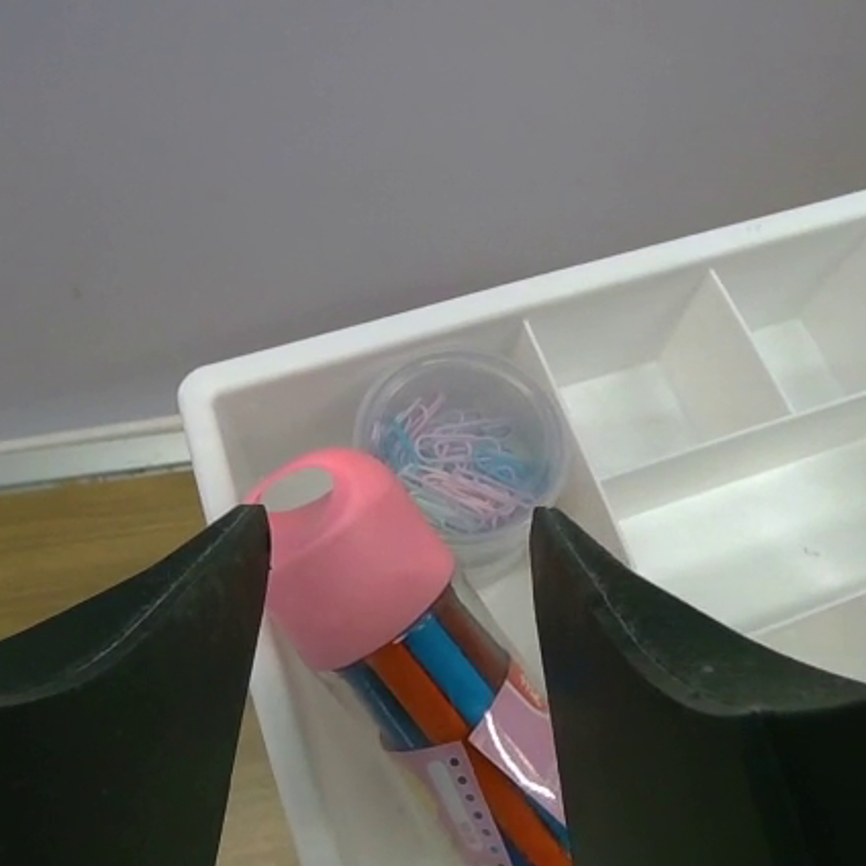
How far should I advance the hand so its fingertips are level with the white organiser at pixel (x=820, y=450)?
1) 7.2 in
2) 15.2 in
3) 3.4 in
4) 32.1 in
3) 3.4 in
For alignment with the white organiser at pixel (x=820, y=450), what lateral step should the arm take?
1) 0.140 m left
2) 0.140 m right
2) 0.140 m right
